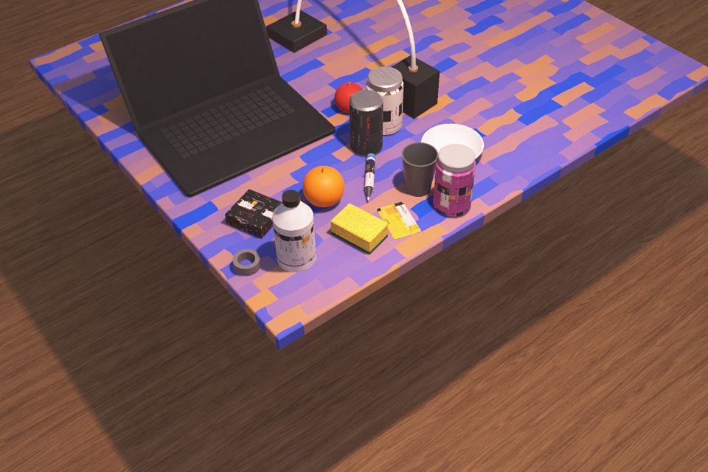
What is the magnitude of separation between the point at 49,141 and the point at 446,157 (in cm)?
177.4

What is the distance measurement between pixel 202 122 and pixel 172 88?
0.093m

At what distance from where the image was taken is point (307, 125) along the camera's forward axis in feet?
5.766

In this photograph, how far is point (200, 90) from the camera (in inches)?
70.68

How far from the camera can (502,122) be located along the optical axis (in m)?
1.775

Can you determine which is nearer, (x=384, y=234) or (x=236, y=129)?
(x=384, y=234)

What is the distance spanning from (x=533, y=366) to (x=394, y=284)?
445 millimetres

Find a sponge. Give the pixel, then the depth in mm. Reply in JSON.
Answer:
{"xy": [359, 228], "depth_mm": 1516}

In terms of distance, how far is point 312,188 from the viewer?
1559mm

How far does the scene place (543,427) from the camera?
6.718ft

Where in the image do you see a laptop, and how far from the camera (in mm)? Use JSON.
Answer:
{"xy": [209, 91], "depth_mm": 1805}

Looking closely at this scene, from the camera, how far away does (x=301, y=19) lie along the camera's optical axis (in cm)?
200.2

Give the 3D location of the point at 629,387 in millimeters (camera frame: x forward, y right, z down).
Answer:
(2123, 692, 381)

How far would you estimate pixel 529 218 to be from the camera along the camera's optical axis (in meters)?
2.539

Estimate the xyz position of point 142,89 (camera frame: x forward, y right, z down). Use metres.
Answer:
(1.731, -0.433, -0.300)

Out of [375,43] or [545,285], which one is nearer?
[375,43]

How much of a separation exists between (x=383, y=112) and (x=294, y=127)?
0.625ft

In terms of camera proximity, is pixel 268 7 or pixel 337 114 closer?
pixel 337 114

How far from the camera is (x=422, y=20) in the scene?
6.726 feet
